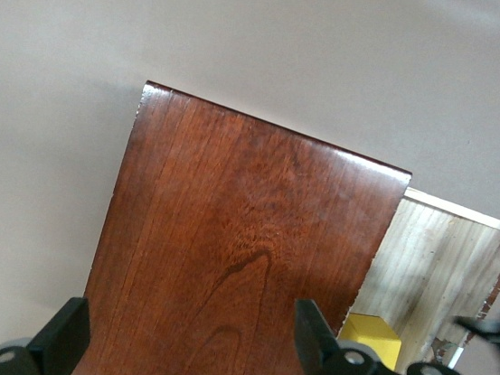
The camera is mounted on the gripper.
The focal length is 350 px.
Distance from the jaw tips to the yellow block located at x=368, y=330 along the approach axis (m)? Looks like 0.230 m.
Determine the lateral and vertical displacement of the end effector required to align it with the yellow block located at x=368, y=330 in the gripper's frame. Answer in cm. Move 19.0 cm right and 12.8 cm down.
